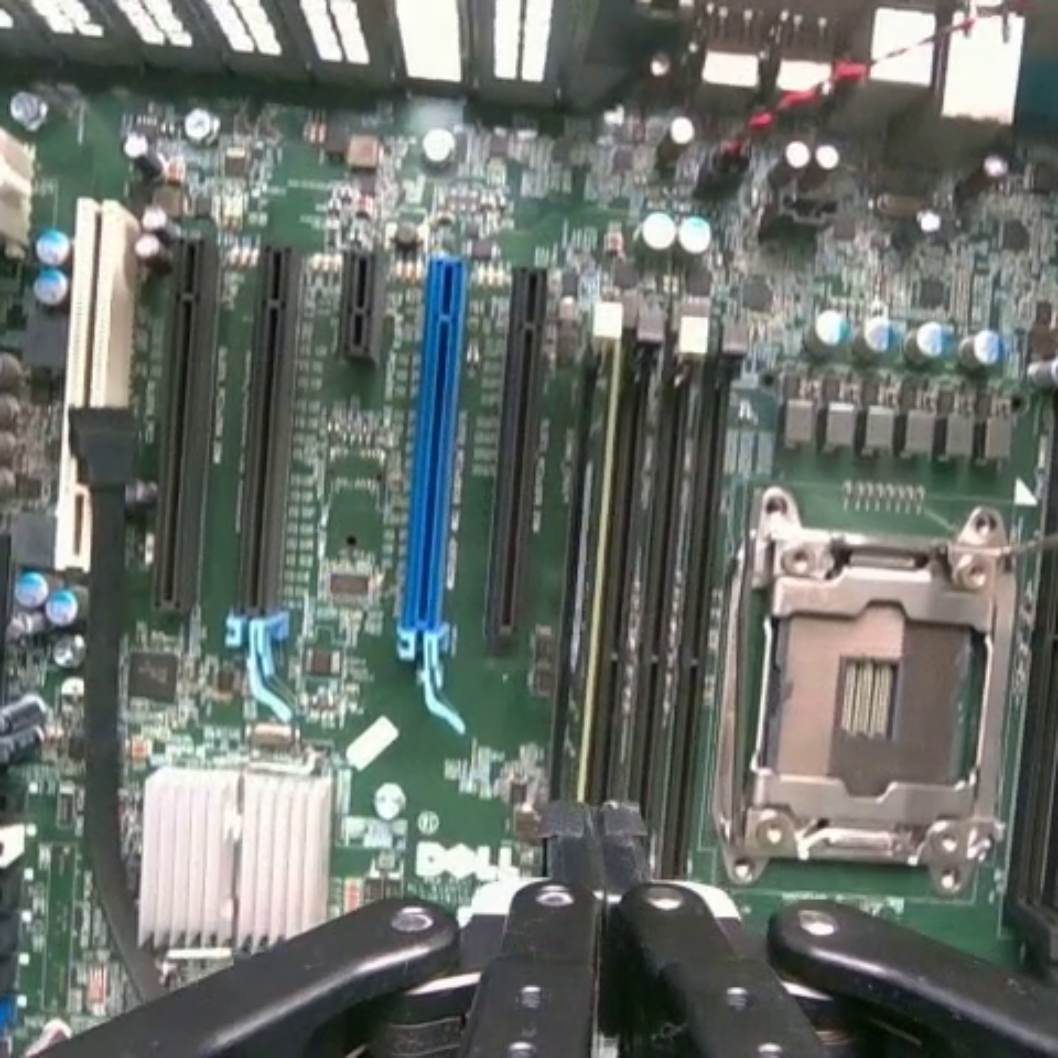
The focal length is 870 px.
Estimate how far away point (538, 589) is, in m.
0.222
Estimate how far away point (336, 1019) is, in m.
0.091
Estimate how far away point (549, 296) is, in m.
0.219
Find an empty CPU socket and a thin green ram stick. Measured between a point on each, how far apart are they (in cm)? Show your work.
Empty CPU socket: pixel (873, 675), depth ≈ 22.6 cm
Thin green ram stick: pixel (580, 576), depth ≈ 21.9 cm
Gap across the image ≈ 8.1 cm
Depth gap = 22.6 − 21.9 = 0.7 cm
Distance = √(gap across the image² + depth gap²) = √(8.1² + 0.7²) = 8.1 cm
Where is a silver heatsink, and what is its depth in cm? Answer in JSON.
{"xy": [234, 858], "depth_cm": 21.5}
